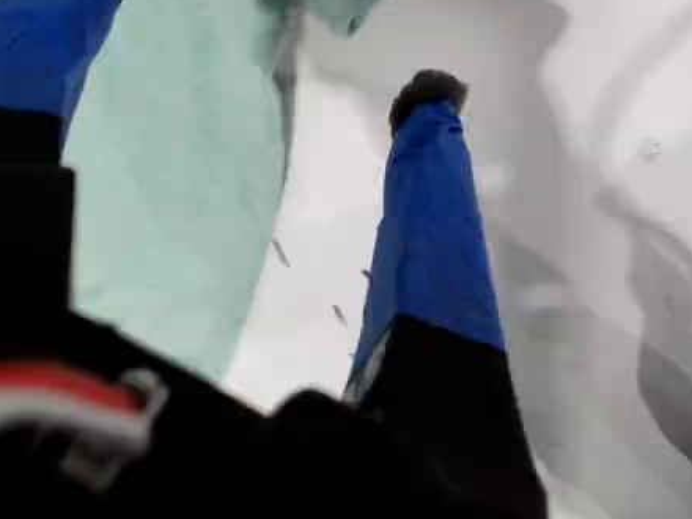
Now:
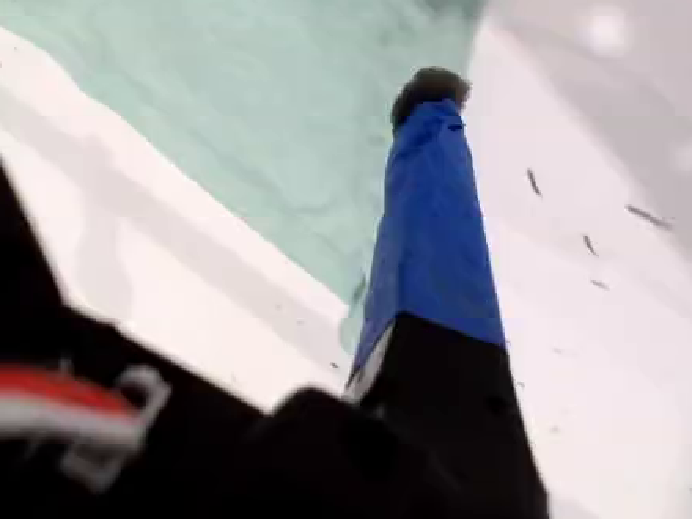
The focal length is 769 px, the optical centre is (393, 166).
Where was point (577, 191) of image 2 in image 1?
[331, 282]
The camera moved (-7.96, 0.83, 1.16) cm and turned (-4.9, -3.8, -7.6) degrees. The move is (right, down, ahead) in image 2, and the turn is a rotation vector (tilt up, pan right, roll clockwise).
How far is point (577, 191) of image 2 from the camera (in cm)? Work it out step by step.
Same point in image 1: (331, 282)
Lens distortion: small
Without the rotation = (331, 282) rotated by (4.9, 3.8, 7.6) degrees = (372, 210)
Shift in x = 372 − 577 = -205 px
Pixels from centre = 372 − 393 = -21 px
Depth = (focal length × move right − pixels from centre × move ahead) ÷ shift = (769 × (-7.96) − (-21) × 1.16) ÷ (-205) = (-6121.24 − (-24.36)) ÷ (-205) = -6096.88 ÷ (-205) = 29.7 cm
